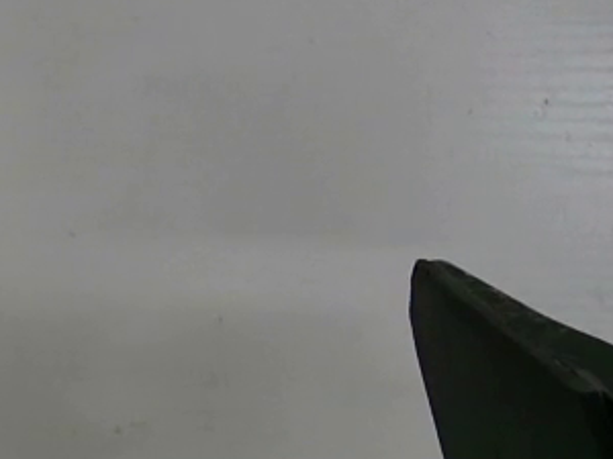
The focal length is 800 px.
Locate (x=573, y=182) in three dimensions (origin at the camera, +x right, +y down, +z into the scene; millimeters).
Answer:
(80, -15, 255)

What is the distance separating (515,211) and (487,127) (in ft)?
0.090

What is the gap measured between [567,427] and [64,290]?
224mm

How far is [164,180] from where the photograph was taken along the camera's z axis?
0.278 m

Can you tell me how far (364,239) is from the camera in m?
0.265

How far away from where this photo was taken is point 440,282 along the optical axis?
13.9 centimetres

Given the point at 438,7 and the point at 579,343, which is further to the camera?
the point at 438,7

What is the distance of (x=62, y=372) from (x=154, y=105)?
10.2 cm

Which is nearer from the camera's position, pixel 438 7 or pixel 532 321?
pixel 532 321

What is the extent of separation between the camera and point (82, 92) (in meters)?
0.283

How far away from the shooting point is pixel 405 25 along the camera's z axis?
10.38 inches

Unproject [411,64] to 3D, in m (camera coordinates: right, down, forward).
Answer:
(0.033, -0.054, 0.263)

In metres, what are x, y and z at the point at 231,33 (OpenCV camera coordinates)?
(-0.026, -0.068, 0.274)

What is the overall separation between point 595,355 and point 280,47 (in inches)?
7.51

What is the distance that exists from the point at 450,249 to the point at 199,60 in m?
0.106

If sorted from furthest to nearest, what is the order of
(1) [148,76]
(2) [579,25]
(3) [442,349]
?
(1) [148,76] > (2) [579,25] > (3) [442,349]

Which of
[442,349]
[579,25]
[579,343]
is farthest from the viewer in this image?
[579,25]

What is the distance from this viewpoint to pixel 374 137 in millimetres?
265

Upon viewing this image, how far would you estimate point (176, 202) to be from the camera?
277 mm

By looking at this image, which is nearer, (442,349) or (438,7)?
(442,349)

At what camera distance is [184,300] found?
276 mm

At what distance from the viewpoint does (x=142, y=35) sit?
279 mm

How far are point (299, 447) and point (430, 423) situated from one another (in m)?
0.043
